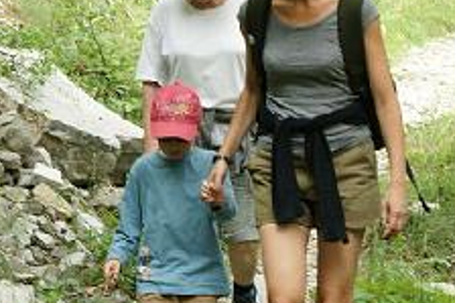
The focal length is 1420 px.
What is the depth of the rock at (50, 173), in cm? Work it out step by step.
Endpoints: (32, 169), (68, 182)
Physical size ~ 19.8 cm
Apparent size = sqrt((68 - 32)**2 + (182 - 169)**2) = 38 px
Depth = focal length * physical size / apparent size = 1420 * 19.8 / 38 = 739.9 cm
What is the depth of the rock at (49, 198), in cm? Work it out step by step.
Endpoints: (33, 187), (73, 215)
Physical size ~ 24.6 cm
Apparent size = sqrt((73 - 33)**2 + (215 - 187)**2) = 49 px
Depth = focal length * physical size / apparent size = 1420 * 24.6 / 49 = 712.9 cm
